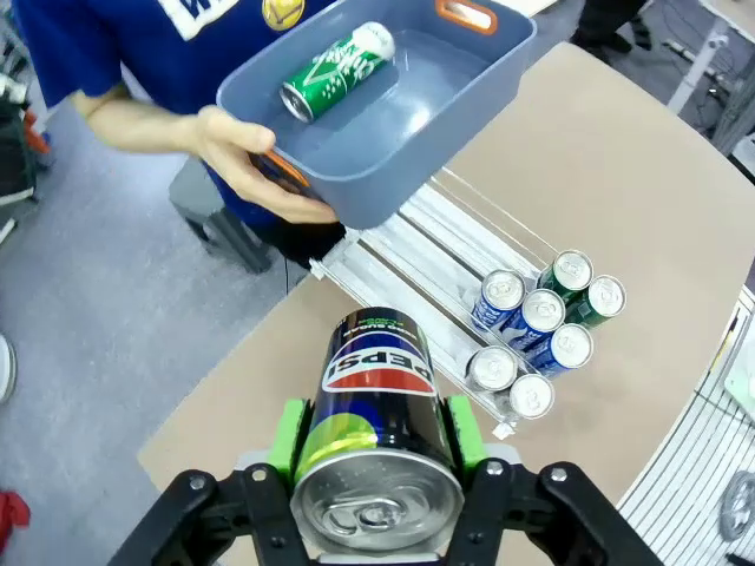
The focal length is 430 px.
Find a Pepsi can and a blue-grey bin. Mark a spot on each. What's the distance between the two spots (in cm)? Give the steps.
Pepsi can: at (538, 317), depth ≈ 46.5 cm
Blue-grey bin: at (431, 71), depth ≈ 44.9 cm
Offset in the image plane ≈ 31.1 cm
Depth offset = 46.5 − 44.9 = 1.6 cm
Straight-line distance = √(offset in the image plane² + depth offset²) = √(31.1² + 1.6²) = 31.1 cm
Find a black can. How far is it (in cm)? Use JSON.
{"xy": [379, 489], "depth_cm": 10.2}
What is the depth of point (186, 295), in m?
1.63
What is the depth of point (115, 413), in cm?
147.6
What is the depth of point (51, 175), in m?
1.95
